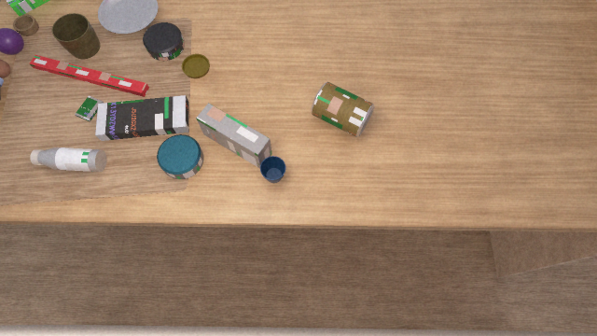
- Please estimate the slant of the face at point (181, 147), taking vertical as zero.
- 90°
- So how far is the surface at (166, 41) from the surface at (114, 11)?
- 19 cm
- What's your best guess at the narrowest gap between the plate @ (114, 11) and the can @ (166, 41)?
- 2 cm
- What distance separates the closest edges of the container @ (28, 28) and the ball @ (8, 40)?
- 1 cm
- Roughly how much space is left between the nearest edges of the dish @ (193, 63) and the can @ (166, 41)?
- 2 cm
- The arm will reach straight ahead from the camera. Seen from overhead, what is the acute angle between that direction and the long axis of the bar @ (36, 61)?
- 75°
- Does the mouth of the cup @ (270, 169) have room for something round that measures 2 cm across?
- Yes
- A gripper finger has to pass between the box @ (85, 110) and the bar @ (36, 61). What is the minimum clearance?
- 3 cm
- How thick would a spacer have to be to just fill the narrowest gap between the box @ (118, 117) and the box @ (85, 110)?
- 1 cm
